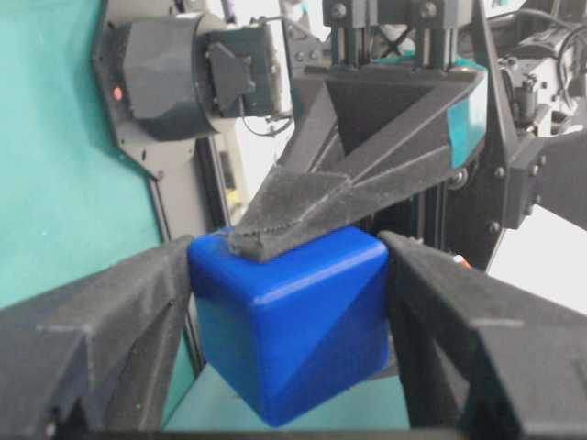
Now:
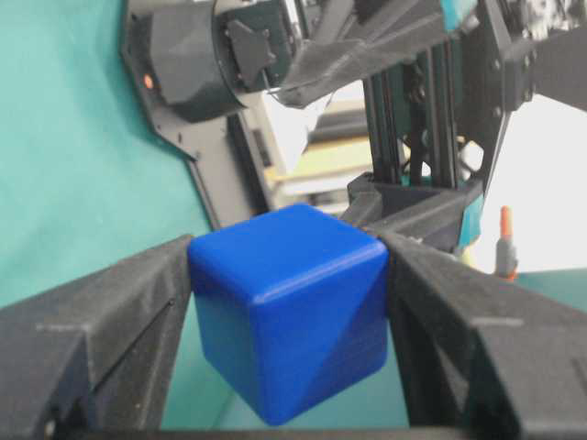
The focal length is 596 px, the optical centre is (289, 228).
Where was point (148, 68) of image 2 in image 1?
[119, 79]
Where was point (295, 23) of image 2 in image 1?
[279, 54]
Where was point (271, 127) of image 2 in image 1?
[239, 152]
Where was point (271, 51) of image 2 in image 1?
[252, 79]
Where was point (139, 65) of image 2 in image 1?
[110, 75]
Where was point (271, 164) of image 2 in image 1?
[233, 187]
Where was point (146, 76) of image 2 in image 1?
[116, 87]
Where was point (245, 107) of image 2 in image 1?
[217, 132]
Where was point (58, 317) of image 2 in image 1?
on the gripper
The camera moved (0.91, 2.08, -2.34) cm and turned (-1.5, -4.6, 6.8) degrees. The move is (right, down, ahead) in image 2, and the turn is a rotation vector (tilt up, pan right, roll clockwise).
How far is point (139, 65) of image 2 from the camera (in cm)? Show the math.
Same point in image 1: (110, 75)
Lens distortion: small
Without the rotation = (110, 75) rotated by (1.5, 4.6, -6.8) degrees = (143, 81)
Shift in y = 81 − 65 = 16 px
Pixels from centre = 81 − 228 = -147 px
Depth = (focal length × move down − pixels from centre × move ahead) / shift = (596 × 2.08 − (-147) × (-2.34)) / 16 = (1239.68 − 343.98) / 16 = 895.7 / 16 = 56.0 cm
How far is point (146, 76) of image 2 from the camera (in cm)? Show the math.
Same point in image 1: (116, 87)
Lens distortion: small
Without the rotation = (116, 87) rotated by (1.5, 4.6, -6.8) degrees = (150, 92)
Shift in y = 92 − 76 = 16 px
Pixels from centre = 92 − 228 = -136 px
Depth = (focal length × move down − pixels from centre × move ahead) / shift = (596 × 2.08 − (-136) × (-2.34)) / 16 = (1239.68 − 318.24) / 16 = 921.44 / 16 = 57.6 cm
